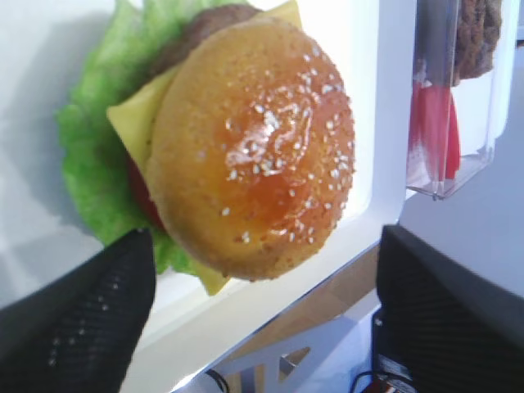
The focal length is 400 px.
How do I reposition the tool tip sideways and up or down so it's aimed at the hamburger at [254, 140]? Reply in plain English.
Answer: 0.1in to the left and 1.5in up should do it.
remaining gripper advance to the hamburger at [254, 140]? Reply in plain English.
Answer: About 0.5in.
